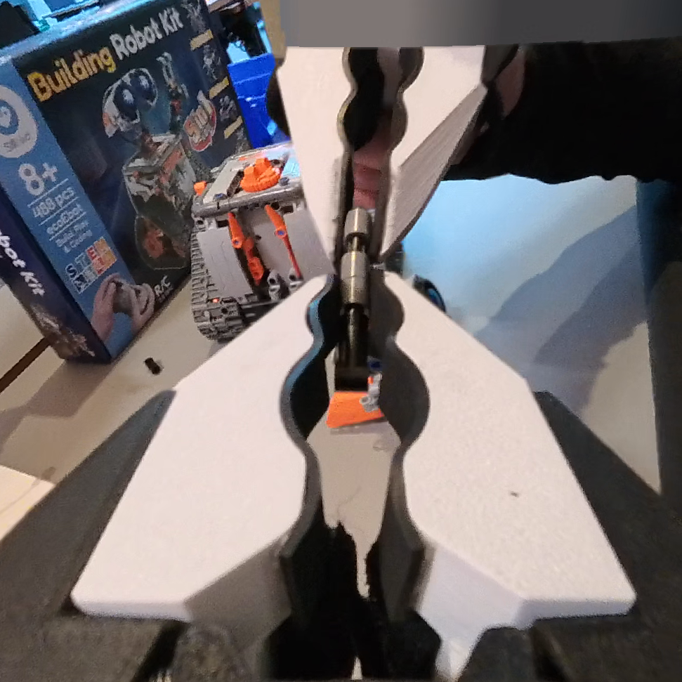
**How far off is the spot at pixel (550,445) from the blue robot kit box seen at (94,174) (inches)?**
18.1 in.

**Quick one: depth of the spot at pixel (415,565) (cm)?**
7.0 cm.

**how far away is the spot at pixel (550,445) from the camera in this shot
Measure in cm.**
8.3 cm.

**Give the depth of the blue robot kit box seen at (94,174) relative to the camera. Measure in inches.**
17.9 in.

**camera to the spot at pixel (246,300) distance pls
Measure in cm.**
42.3 cm.

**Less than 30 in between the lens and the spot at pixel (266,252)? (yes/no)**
Yes.

